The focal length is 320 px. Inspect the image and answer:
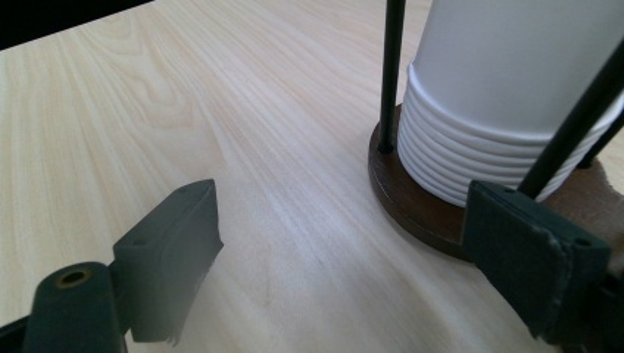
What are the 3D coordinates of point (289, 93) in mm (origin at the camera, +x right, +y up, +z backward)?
(-16, 58, -226)

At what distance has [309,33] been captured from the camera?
0.28m

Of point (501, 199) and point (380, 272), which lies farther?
point (380, 272)

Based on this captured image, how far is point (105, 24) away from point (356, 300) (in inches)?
14.62

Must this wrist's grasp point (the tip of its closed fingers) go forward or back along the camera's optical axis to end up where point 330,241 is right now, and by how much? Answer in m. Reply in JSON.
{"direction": "forward", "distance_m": 0.037}

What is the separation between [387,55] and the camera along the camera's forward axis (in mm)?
127

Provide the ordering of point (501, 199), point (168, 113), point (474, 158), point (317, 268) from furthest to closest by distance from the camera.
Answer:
point (168, 113) → point (317, 268) → point (474, 158) → point (501, 199)

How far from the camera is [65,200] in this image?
0.593ft

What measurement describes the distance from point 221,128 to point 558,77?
175mm

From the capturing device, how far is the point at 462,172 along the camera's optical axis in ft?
0.42

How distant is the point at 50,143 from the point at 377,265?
227mm

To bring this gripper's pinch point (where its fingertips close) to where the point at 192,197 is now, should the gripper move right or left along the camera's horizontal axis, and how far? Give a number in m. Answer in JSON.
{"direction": "left", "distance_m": 0.040}

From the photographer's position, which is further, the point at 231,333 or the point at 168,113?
the point at 168,113

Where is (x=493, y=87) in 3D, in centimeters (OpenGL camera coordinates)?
(5.9, 2.9, -10.3)

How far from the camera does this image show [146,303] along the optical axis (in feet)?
0.20

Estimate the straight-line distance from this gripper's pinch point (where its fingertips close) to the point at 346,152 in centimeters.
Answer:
7.6

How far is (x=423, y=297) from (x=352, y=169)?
0.244ft

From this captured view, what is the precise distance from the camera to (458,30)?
104 millimetres

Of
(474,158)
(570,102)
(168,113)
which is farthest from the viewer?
(168,113)

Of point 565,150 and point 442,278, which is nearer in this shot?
point 565,150

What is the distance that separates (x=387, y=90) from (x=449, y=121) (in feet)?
0.10

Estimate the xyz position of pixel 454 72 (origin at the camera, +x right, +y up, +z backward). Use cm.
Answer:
(5.0, 3.6, -11.1)

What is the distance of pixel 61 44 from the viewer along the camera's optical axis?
12.14 inches

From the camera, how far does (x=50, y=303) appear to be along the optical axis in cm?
5.1

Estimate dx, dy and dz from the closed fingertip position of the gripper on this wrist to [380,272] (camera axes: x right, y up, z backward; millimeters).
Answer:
(21, -36, -26)

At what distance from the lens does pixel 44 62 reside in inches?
11.39

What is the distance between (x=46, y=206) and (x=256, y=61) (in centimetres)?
17.1
